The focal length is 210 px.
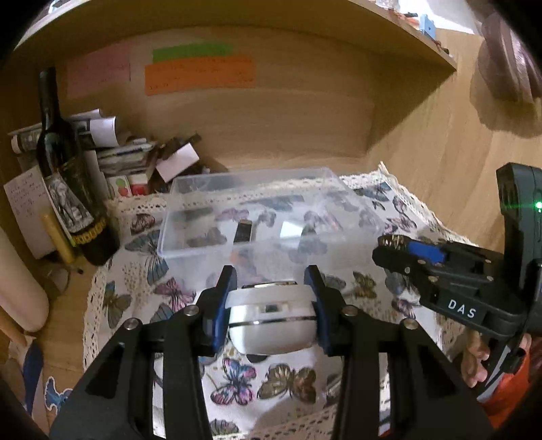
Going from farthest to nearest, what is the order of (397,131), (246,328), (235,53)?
1. (397,131)
2. (235,53)
3. (246,328)

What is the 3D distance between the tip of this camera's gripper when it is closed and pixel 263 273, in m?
0.101

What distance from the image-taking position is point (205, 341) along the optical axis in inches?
2.49

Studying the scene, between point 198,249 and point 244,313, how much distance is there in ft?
0.376

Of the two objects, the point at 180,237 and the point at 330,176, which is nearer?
the point at 180,237

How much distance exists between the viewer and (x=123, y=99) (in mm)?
260

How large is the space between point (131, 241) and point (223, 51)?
0.353 metres

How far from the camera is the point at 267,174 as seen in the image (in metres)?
0.325

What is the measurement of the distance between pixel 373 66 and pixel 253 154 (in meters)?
0.372

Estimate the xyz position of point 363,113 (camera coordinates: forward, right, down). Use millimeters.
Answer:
(437, 232, -264)

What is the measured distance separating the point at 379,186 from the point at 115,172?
53.3 cm

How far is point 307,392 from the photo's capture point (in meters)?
0.139

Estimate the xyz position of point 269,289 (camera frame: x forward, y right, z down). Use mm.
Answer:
(87, -1, 31)

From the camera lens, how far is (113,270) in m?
0.220

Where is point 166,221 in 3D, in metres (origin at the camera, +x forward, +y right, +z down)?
(0.206, -0.113, 0.003)

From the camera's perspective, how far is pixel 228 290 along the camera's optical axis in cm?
9.5

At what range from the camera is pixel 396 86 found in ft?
1.125

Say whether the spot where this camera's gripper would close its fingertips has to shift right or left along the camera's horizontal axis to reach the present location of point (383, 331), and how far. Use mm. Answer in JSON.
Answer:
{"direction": "right", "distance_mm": 44}

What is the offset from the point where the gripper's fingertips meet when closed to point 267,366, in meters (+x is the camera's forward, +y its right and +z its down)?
(0.031, -0.003, 0.106)

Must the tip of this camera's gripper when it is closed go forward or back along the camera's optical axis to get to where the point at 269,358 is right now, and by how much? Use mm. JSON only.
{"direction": "forward", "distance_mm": 38}

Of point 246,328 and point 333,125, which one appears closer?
point 246,328

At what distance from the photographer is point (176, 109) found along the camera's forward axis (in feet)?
1.036

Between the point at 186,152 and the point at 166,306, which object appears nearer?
the point at 166,306

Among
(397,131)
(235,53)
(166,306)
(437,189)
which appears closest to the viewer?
(166,306)

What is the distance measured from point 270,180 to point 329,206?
112 mm

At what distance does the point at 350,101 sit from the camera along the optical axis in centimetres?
40.9

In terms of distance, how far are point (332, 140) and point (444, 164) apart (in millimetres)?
270
